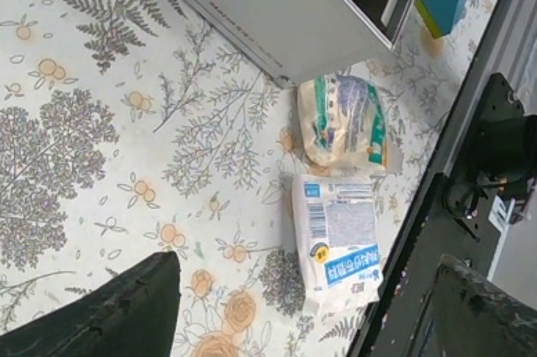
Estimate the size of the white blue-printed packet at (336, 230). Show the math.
Physical size: about 11.0 cm
Endpoints: (331, 177), (344, 310)
Size in pixels = sqrt((344 - 331)^2 + (310 - 177)^2) = 134 px
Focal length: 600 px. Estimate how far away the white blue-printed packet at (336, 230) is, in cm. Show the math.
Distance = focal length * physical size / size in pixels = 600 * 11.0 / 134 = 49.3 cm
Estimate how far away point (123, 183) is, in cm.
39.7
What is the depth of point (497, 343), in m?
0.10
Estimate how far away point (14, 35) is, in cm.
35.9
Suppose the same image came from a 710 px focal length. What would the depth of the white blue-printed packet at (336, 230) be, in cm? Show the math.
Distance = focal length * physical size / size in pixels = 710 * 11.0 / 134 = 58.3 cm
